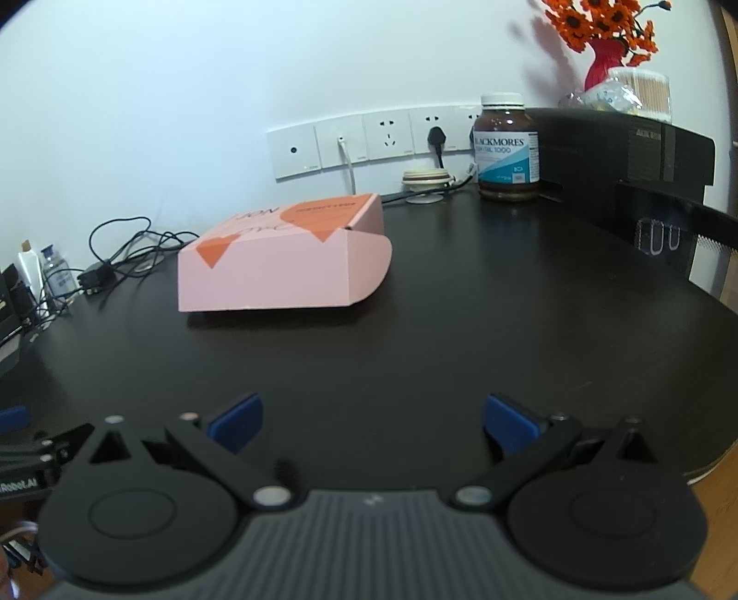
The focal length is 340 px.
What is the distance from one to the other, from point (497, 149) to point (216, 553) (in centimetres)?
50.9

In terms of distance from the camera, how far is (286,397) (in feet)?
0.611

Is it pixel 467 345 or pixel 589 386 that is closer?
pixel 589 386

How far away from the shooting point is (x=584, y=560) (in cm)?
3.4

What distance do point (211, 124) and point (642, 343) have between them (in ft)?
2.232

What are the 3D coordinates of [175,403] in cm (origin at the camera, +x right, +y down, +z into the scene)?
(-12.8, 5.8, 19.2)

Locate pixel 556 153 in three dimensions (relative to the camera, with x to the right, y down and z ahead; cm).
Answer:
(28.6, -24.7, 42.9)

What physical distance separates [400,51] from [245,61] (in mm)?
281

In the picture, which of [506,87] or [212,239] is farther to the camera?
[506,87]

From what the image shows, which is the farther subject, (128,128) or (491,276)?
(128,128)

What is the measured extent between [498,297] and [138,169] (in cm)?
67.1

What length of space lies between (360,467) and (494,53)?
72.4 centimetres

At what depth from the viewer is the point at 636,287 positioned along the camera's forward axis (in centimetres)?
22.4

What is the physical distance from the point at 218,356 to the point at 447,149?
1.805 ft

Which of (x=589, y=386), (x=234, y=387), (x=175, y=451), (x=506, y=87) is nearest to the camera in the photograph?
(x=175, y=451)

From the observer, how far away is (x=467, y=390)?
170 millimetres

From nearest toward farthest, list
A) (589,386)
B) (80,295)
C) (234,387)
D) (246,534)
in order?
(246,534) → (589,386) → (234,387) → (80,295)

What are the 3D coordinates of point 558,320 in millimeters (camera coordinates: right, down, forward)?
(128, 4, 208)

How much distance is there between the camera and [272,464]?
0.146 m

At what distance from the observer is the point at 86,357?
0.860 feet

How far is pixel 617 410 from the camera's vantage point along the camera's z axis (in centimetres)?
13.4

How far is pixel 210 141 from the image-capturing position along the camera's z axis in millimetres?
520

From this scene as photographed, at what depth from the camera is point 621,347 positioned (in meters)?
0.171
